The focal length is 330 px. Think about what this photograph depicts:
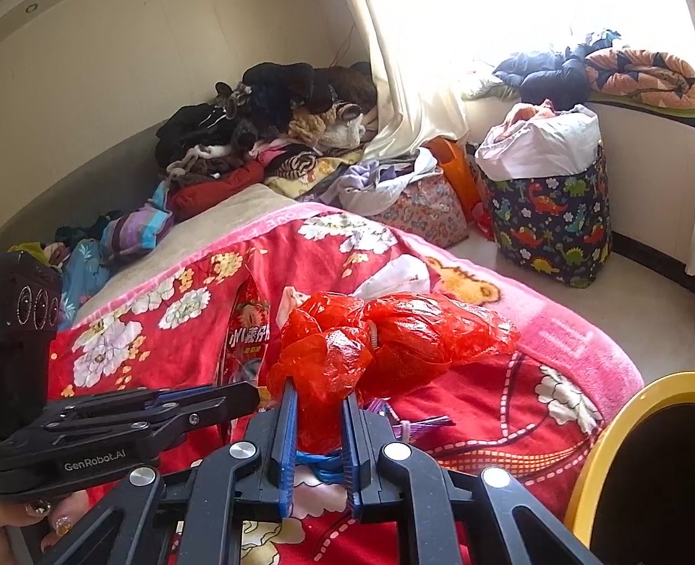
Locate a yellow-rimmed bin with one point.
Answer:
(639, 463)

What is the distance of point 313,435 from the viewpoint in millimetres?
109

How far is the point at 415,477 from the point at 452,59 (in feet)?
6.296

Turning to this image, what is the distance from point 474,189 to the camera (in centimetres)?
153.4

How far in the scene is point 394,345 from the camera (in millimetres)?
138

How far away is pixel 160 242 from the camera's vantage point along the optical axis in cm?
119.0

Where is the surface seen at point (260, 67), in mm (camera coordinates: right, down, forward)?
(-478, -1284, 1564)

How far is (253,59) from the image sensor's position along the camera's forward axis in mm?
1929

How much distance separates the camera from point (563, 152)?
797 mm

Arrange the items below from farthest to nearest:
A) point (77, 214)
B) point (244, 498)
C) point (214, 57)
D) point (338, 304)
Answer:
point (214, 57), point (77, 214), point (338, 304), point (244, 498)

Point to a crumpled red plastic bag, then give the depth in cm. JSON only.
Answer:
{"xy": [395, 331], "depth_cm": 14.0}

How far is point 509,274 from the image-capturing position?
3.913 ft

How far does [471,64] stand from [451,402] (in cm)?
187.3

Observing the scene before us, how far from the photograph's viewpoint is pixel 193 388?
164 millimetres

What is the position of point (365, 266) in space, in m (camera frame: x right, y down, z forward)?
(0.025, -0.022, 0.444)

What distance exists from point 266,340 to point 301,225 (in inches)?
21.13

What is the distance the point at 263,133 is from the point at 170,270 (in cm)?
109.4

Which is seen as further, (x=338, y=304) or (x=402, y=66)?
(x=402, y=66)

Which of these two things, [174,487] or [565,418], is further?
[565,418]
